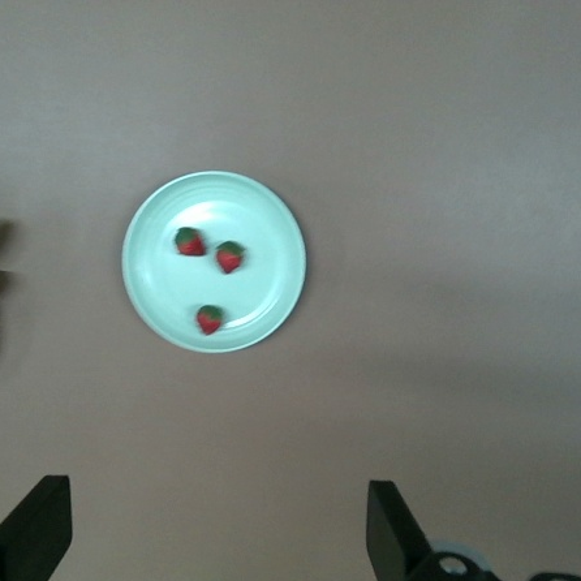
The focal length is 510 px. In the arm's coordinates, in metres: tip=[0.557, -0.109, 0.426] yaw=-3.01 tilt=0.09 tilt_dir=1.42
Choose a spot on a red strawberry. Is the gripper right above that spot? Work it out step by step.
Red strawberry: at (228, 253)
Spot straight below the gripper: (252, 307)
Offset right in the picture: about -0.024 m
Offset up in the picture: about 0.064 m
Picture right, in the arm's axes = (cos(yaw), sin(yaw)) = (cos(-3.01), sin(-3.01)) = (-0.991, -0.131)
Picture up, in the arm's axes = (-sin(yaw), cos(yaw)) = (0.131, -0.991)
Move = offset right * picture right + offset up * picture up = -0.024 * (-0.991, -0.131) + 0.064 * (0.131, -0.991) = (0.032, -0.060) m
Target = tip + move = (0.557, -0.109) + (0.032, -0.060) = (0.589, -0.169) m
Distance to move = sqrt(0.032^2 + (-0.060)^2) = 0.068 m
Lined up (within 0.02 m)? 0.068 >= 0.02, so no
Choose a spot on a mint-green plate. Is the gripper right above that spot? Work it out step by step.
Mint-green plate: at (226, 205)
Spot straight below the gripper: (252, 307)
Offset right in the picture: about -0.026 m
Offset up in the picture: about 0.115 m
Picture right, in the arm's axes = (cos(yaw), sin(yaw)) = (cos(-3.01), sin(-3.01)) = (-0.991, -0.131)
Picture up, in the arm's axes = (-sin(yaw), cos(yaw)) = (0.131, -0.991)
Move = offset right * picture right + offset up * picture up = -0.026 * (-0.991, -0.131) + 0.115 * (0.131, -0.991) = (0.041, -0.111) m
Target = tip + move = (0.557, -0.109) + (0.041, -0.111) = (0.598, -0.220) m
Distance to move = sqrt(0.041^2 + (-0.111)^2) = 0.118 m
Lined up (within 0.02 m)? 0.118 >= 0.02, so no
